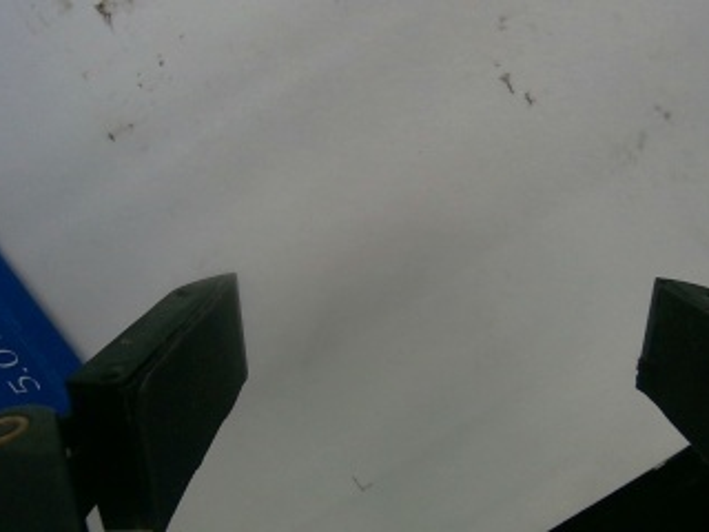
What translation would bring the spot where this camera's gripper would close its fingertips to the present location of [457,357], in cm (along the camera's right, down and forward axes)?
(2.1, 2.8, 7.2)

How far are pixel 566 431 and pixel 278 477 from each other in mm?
116

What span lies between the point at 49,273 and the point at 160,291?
0.04 m

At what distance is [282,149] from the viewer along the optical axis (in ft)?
0.58

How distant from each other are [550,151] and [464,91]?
0.04 metres

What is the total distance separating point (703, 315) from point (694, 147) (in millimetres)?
142

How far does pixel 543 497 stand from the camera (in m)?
0.19

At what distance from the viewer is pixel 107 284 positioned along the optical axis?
0.18m

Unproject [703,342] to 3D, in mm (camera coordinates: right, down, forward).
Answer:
(51, 11, 66)

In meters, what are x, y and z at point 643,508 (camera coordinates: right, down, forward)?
(0.120, 0.101, 0.189)

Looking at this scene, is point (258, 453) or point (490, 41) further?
point (258, 453)

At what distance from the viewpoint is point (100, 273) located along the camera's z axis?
185 mm

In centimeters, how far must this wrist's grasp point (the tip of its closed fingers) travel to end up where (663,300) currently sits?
5.0

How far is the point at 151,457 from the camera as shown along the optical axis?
0.07 m

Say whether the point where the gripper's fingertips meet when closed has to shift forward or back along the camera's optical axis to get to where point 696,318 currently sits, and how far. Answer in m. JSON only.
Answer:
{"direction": "back", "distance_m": 0.045}

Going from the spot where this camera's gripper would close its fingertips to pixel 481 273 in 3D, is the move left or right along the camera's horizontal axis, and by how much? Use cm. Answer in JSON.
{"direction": "right", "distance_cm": 3.0}

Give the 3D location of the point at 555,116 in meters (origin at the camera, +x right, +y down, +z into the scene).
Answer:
(0.074, -0.055, 0.172)

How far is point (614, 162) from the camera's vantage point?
0.17 metres

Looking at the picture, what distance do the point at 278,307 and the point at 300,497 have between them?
78 mm

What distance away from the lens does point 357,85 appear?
0.17 meters

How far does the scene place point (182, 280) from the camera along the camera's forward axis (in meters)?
0.18

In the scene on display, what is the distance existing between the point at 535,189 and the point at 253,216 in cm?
10.5

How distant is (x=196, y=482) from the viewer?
194mm
